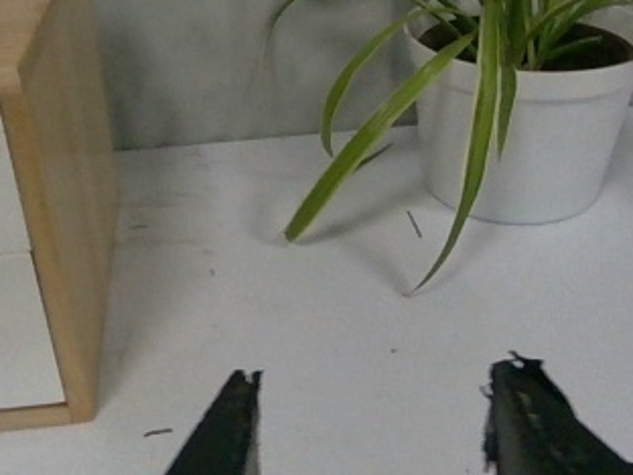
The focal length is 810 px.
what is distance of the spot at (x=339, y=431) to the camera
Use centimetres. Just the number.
47.7
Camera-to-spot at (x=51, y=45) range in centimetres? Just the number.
43.7
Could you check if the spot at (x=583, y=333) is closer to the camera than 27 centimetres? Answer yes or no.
No
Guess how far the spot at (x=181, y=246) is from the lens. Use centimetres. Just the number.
63.3
